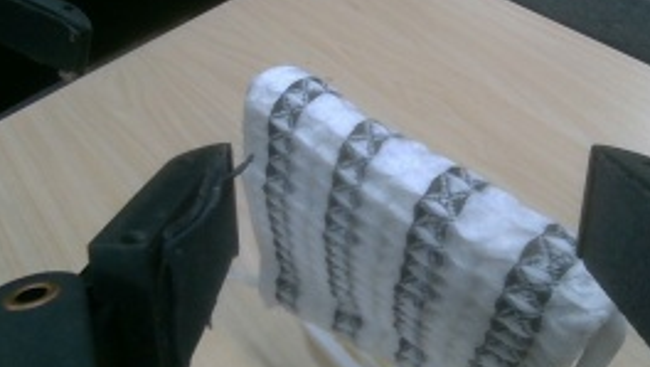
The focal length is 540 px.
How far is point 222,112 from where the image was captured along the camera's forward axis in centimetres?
48.1

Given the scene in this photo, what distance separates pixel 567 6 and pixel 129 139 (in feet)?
4.71

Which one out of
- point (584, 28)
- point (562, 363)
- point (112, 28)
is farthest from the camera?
point (584, 28)

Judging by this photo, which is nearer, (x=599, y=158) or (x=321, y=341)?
(x=599, y=158)

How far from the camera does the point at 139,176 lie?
1.468 feet

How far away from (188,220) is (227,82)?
0.45m

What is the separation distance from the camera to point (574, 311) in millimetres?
133

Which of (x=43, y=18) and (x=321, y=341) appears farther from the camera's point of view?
(x=321, y=341)

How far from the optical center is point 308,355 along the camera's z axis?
0.34 m

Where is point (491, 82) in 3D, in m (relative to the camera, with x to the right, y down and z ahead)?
(0.147, -0.089, 0.457)

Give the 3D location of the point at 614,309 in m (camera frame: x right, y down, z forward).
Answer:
(0.073, 0.032, 0.132)

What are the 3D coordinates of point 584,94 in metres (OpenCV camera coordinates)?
(0.219, -0.075, 0.433)

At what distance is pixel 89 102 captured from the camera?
0.51 meters

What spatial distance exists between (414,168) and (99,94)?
1.440 ft

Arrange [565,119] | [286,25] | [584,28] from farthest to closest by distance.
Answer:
[584,28], [286,25], [565,119]

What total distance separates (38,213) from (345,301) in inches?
12.10

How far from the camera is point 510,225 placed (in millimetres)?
146

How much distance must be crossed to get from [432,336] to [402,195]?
67 millimetres

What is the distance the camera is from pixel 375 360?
1.031 feet

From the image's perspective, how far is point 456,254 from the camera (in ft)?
0.51

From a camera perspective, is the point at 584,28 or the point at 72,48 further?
the point at 584,28

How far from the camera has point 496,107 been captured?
1.438 feet

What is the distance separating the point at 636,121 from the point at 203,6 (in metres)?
1.21
